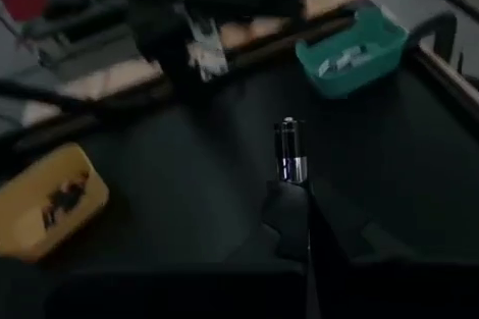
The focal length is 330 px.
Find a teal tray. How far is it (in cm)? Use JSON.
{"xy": [375, 33], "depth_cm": 54.6}
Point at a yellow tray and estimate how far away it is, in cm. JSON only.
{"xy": [15, 236], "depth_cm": 47.4}
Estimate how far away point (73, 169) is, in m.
0.507
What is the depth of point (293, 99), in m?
0.532
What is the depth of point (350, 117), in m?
0.484
